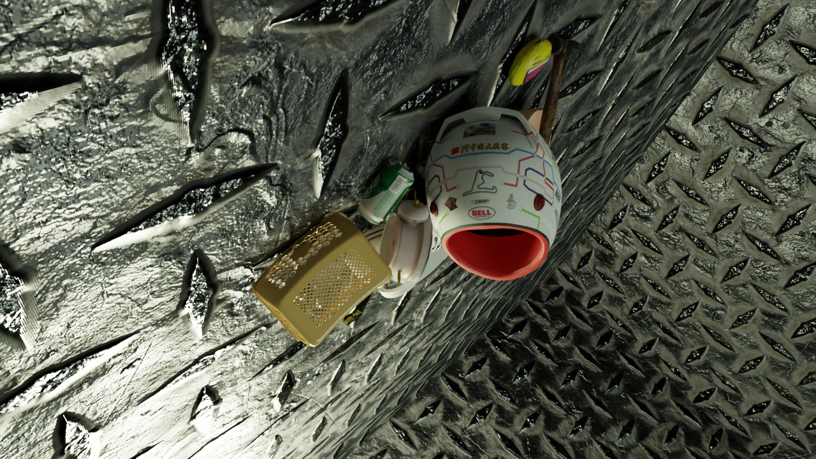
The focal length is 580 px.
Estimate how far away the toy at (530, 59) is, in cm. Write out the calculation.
Edge pixels: (549, 40), (510, 83)
Physical size across the view ~ 10.0 cm
Apparent size = sqrt((549 - 510)**2 + (83 - 40)**2) = 58 px
Depth = focal length * physical size / apparent size = 580 * 10.0 / 58 = 100.0 cm
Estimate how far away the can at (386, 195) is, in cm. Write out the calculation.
Edge pixels: (405, 165), (365, 219)
Physical size across the view ~ 10.7 cm
Apparent size = sqrt((405 - 365)**2 + (219 - 165)**2) = 67 px
Depth = focal length * physical size / apparent size = 580 * 10.7 / 67 = 92.6 cm
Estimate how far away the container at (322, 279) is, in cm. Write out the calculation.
Edge pixels: (278, 320), (367, 239)
Physical size across the view ~ 18.6 cm
Apparent size = sqrt((367 - 278)**2 + (320 - 239)**2) = 120 px
Depth = focal length * physical size / apparent size = 580 * 18.6 / 120 = 89.9 cm
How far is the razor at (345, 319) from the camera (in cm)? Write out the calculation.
Edge pixels: (317, 327), (361, 309)
Physical size across the view ~ 9.6 cm
Apparent size = sqrt((361 - 317)**2 + (327 - 309)**2) = 48 px
Depth = focal length * physical size / apparent size = 580 * 9.6 / 48 = 116.0 cm
